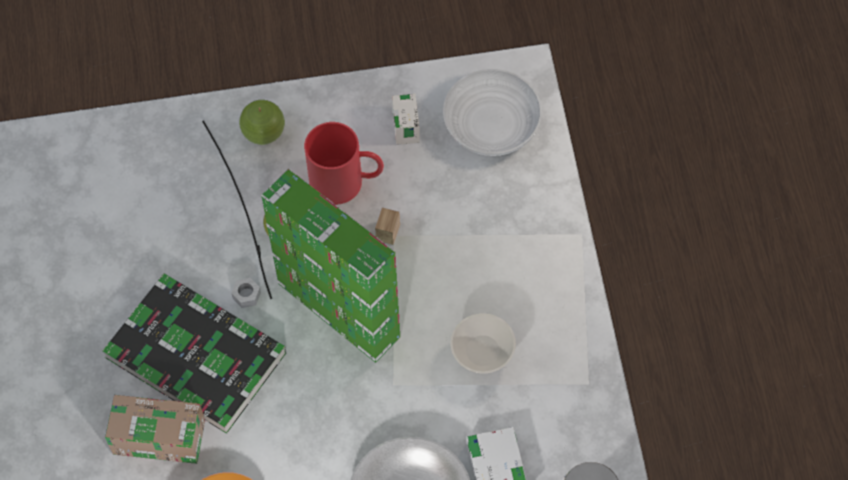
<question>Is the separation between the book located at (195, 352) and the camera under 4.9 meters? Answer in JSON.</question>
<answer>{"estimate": true}</answer>
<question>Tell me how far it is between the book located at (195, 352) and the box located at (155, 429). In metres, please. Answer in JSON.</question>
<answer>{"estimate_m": 0.15}</answer>
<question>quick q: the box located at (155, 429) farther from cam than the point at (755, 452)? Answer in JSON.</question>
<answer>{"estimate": false}</answer>
